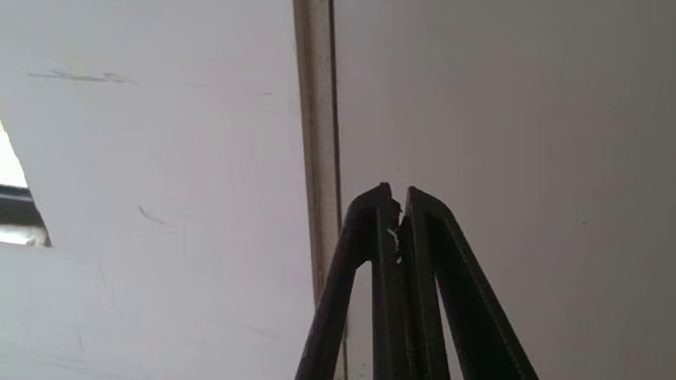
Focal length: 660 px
What's the z-distance of the spot at [188, 237] from the camera, in cm? Digits only. 88.6
How far from the camera would you say the spot at [333, 117] is, in cm? Digits only. 76.6
Which one is closer up, the spot at [145, 330] or the spot at [496, 132]? spot at [496, 132]
how far away is the spot at [77, 276] from the camera in this shot
In cm, please. Digits only. 98.5
In this picture, how far from the camera is the spot at [524, 79], in cm? Digits only. 68.9
Estimate the camera's range to the spot at [112, 98]. In cm, please. Digits only. 77.8
